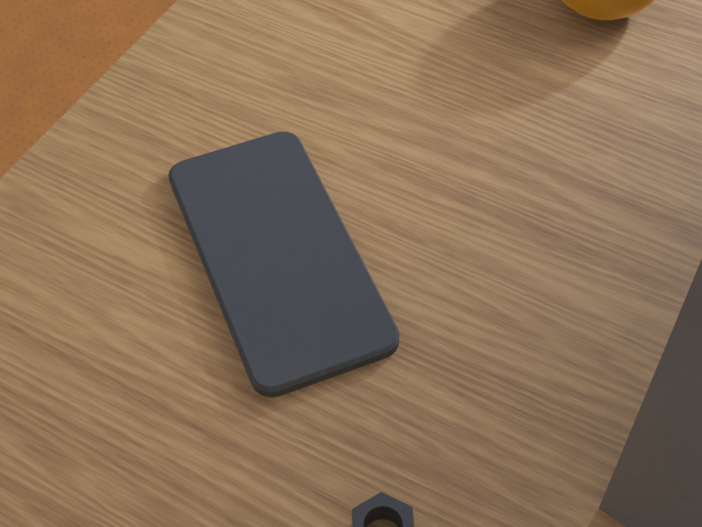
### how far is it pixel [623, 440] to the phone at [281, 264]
~18 cm.

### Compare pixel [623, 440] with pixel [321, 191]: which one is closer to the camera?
Pixel [623, 440].

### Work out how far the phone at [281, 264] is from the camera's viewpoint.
~54 cm.

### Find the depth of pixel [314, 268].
~54 cm.

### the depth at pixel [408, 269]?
~54 cm.

